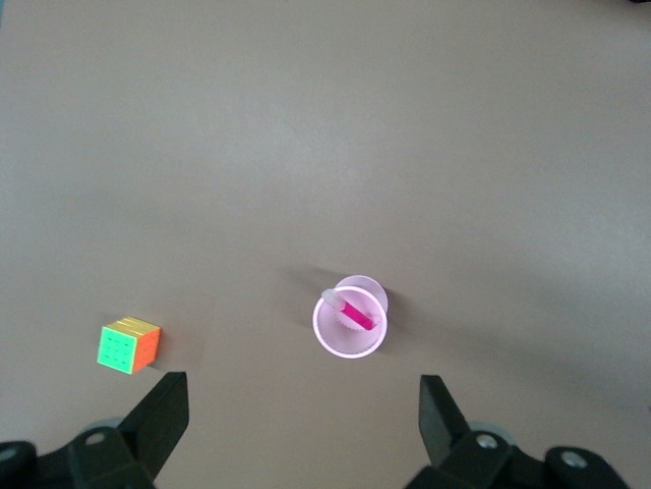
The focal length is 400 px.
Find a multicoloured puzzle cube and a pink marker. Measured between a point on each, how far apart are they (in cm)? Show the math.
Multicoloured puzzle cube: pixel (129, 340), depth: about 58.0 cm
Pink marker: pixel (331, 295), depth: about 46.4 cm
Offset across the image: about 30.8 cm
Depth offset = 58.0 - 46.4 = 11.6 cm
Distance = sqrt(offset across the image^2 + depth offset^2) = sqrt(30.8^2 + 11.6^2) = 32.9 cm
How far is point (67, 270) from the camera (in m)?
0.656
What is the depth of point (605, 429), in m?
0.523
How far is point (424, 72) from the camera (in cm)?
51.9
